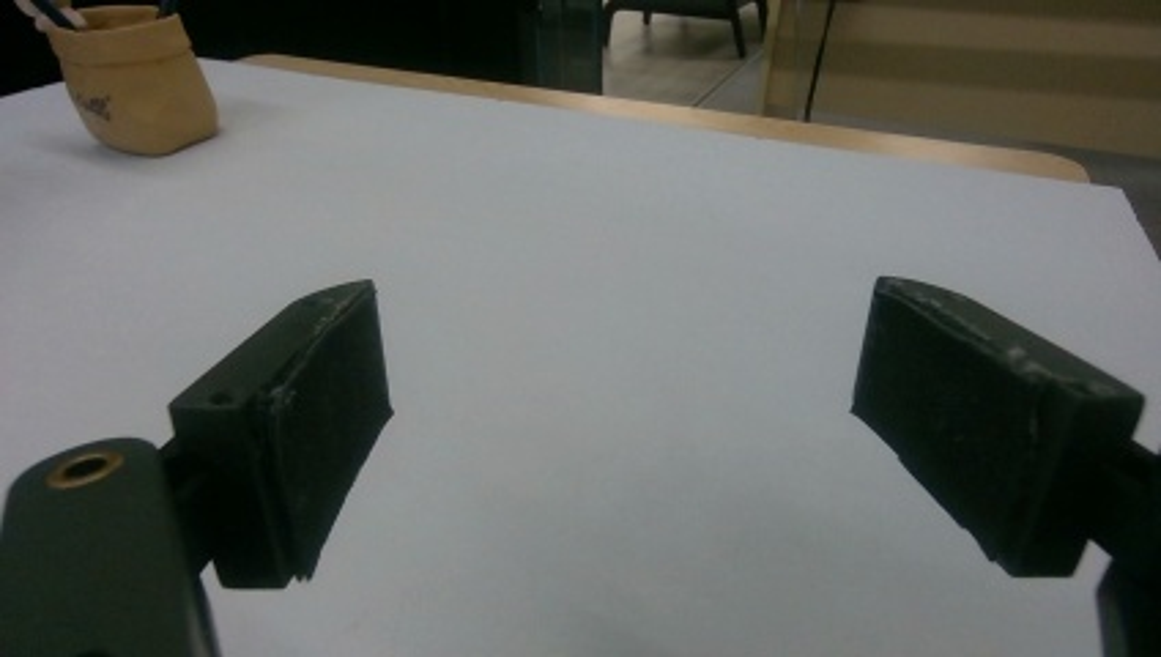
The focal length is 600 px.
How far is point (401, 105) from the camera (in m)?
0.465
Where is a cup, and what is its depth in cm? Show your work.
Pixel: (135, 80)
Edges: (75, 102), (189, 55)
Apparent span = sqrt((189 - 75)^2 + (102 - 55)^2) = 123 px
Actual span: about 7.6 cm
Distance = focal length * actual span / apparent span = 600 * 7.6 / 123 = 37.1 cm
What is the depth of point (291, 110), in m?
0.458
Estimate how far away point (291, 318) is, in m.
0.084
